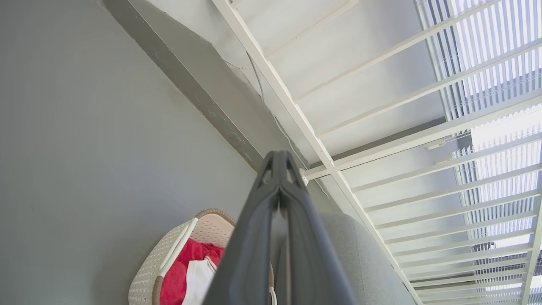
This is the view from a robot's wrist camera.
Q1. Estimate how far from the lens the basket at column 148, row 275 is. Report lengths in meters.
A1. about 0.340 m

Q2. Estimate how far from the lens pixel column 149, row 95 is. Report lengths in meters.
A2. about 0.579 m

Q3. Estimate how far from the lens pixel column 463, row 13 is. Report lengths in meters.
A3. about 0.565 m

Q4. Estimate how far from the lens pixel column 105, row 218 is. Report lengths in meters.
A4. about 0.393 m

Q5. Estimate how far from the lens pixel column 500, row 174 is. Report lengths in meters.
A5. about 0.915 m

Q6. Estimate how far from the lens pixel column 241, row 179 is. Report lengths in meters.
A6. about 0.773 m

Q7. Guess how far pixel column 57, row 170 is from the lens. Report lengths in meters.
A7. about 0.358 m

